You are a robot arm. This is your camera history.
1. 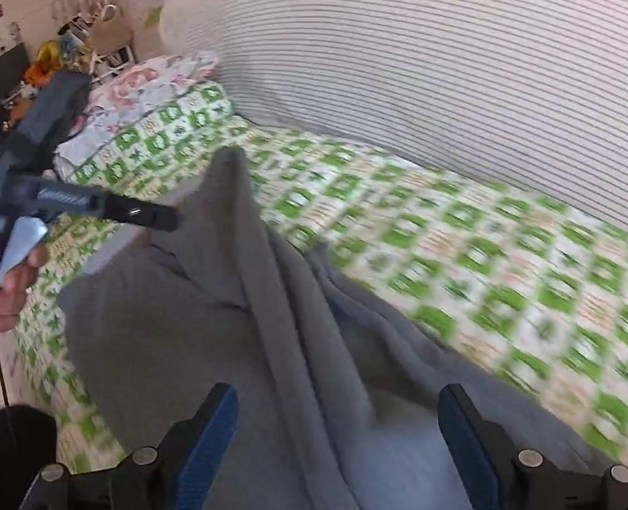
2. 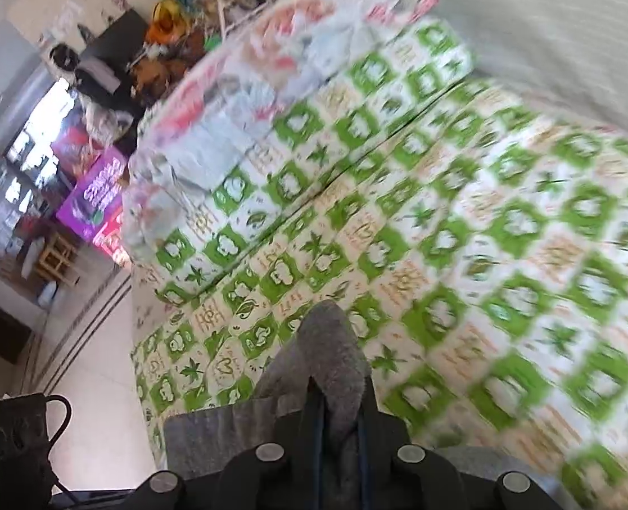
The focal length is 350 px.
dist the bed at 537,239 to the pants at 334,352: 16 cm.
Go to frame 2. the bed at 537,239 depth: 19 cm.
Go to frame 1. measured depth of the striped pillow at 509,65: 32 cm.
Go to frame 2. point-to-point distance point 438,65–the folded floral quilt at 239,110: 22 cm.
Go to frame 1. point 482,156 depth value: 41 cm.
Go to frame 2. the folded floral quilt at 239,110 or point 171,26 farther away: Point 171,26.
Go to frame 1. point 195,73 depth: 57 cm.
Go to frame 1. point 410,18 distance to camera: 37 cm.
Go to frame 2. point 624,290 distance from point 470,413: 12 cm.
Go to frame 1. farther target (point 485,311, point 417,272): Point 417,272.
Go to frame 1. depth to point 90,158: 49 cm.
